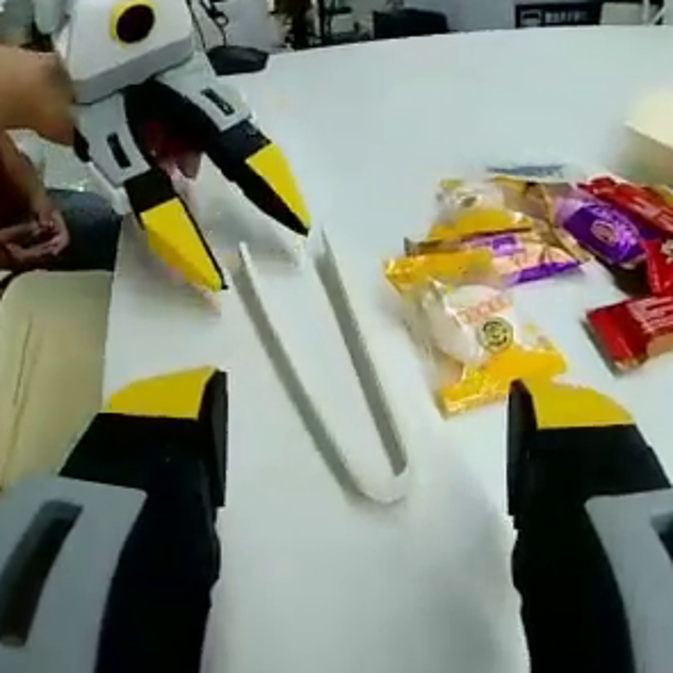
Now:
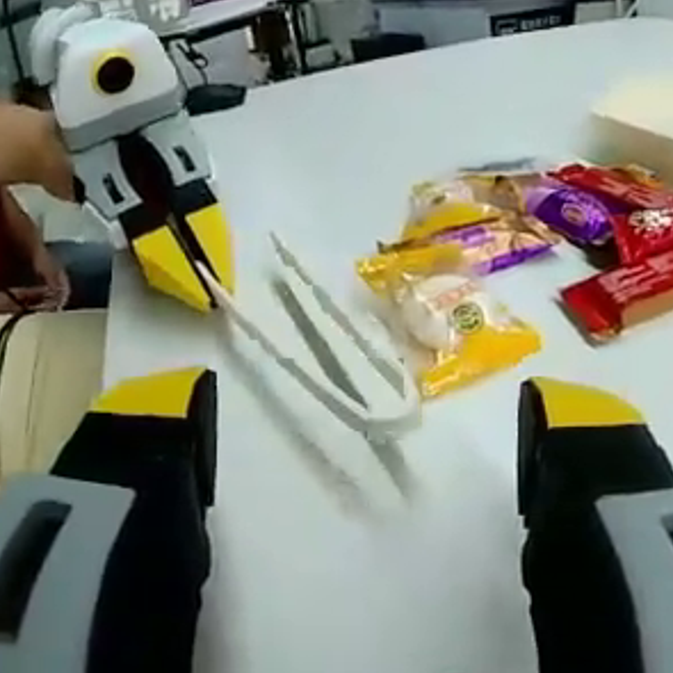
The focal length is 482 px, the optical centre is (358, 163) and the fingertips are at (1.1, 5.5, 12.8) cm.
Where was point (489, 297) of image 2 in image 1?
[517, 313]
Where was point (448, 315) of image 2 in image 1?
[477, 331]
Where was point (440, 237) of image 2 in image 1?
[470, 243]
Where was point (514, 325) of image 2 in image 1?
[541, 345]
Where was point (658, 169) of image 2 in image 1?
out of view
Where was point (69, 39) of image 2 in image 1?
out of view
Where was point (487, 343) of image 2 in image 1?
[513, 362]
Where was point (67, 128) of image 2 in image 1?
[77, 79]
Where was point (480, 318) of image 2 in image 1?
[509, 335]
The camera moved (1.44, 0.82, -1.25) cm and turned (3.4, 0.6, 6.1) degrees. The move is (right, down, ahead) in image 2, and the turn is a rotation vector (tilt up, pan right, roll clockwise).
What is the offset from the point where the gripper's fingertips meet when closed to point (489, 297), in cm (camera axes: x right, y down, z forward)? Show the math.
Same point in image 1: (517, 313)
Lens distortion: too large to triangulate
Estimated depth ≈ 18.2 cm
Right of the camera ≈ 5.2 cm
Down from the camera ≈ 5.4 cm
From the fingertips = (right, down, depth) - fingertips = (5.2, 5.4, 18.2) - (1.1, 5.5, 12.8) = (4.1, -0.1, 5.4) cm
Would the fingertips close on that exact spot? no
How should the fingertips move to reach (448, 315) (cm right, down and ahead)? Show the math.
Same point in image 1: (477, 331)
Lens distortion: too large to triangulate
Estimated depth ≈ 17.5 cm
Right of the camera ≈ 3.4 cm
Down from the camera ≈ 5.8 cm
From the fingertips = (right, down, depth) - fingertips = (3.4, 5.8, 17.5) - (1.1, 5.5, 12.8) = (2.3, 0.3, 4.7) cm
Would the fingertips close on that exact spot? no
